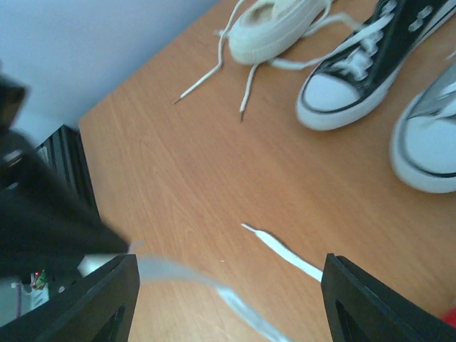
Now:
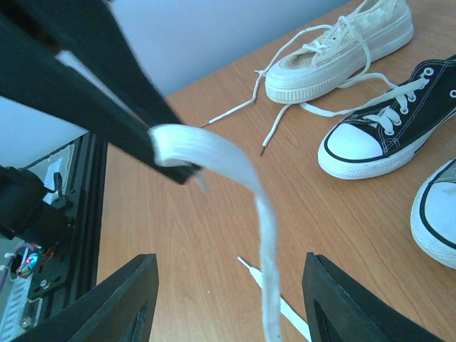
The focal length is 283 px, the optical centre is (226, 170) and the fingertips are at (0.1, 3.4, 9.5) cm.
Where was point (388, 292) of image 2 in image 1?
[382, 224]
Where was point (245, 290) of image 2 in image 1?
[256, 252]
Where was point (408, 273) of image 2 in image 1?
[397, 204]
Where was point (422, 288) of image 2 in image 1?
[411, 215]
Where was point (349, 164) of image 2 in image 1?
[328, 115]
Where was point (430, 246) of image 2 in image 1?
[412, 178]
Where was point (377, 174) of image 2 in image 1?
[356, 119]
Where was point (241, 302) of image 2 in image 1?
[254, 263]
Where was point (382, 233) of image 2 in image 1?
[369, 173]
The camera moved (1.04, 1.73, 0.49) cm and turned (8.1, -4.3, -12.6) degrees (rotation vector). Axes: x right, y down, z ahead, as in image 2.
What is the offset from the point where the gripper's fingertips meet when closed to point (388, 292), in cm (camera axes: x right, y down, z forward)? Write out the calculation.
Match in image 1: (382, 224)
Lens distortion: small
Without the rotation = (382, 224) rotated by (-8.1, 4.3, 12.6) degrees = (397, 309)
Disparity in y = 309 - 292 = 17 px
Pixels from centre = 309 - 170 = 139 px
Depth = (focal length * move down - pixels from centre * move ahead) / disparity = (283 * 1.73 - 139 * 0.49) / 17 = (489.59 - 68.11) / 17 = 421.48 / 17 = 24.8 cm
Right of the camera ~ 14.4 cm
Down from the camera ~ 10.9 cm
From the fingertips = (right, down, depth) - fingertips = (14.4, 10.9, 24.8) - (0.1, 3.4, 9.5) = (14.3, 7.5, 15.3) cm
Would the fingertips close on that exact spot? no
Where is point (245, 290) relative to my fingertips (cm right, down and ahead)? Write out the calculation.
Match in image 1: (256, 252)
Lens distortion: small, but the point shifts too little to triangulate reliably
Depth by eye ~ 29.4 cm
Right of the camera = (x - centre x) * depth / focal length = (245 - 226) * 29.4 / 283 = 2.0 cm
Down from the camera = (y - centre y) * depth / focal length = (290 - 170) * 29.4 / 283 = 12.5 cm
From the fingertips = (right, down, depth) - fingertips = (2.0, 12.5, 29.4) - (0.1, 3.4, 9.5) = (1.9, 9.1, 19.9) cm
Would the fingertips close on that exact spot? no
